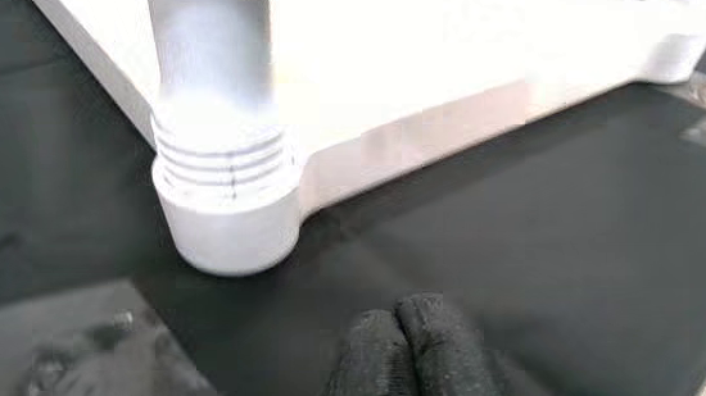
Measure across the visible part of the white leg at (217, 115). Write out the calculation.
Actual size: about 3.9 cm
Opposite edges: (151, 119), (276, 113)
Size in pixels = sqrt((276 - 151)^2 + (119 - 113)^2) = 125 px
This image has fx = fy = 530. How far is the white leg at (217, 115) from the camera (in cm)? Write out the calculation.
Depth = focal length * actual size / size in pixels = 530 * 3.9 / 125 = 16.5 cm
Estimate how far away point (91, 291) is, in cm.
17.6
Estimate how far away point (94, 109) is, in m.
0.263
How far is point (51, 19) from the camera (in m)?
0.323
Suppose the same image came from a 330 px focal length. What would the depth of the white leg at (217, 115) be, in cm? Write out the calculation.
Depth = focal length * actual size / size in pixels = 330 * 3.9 / 125 = 10.3 cm
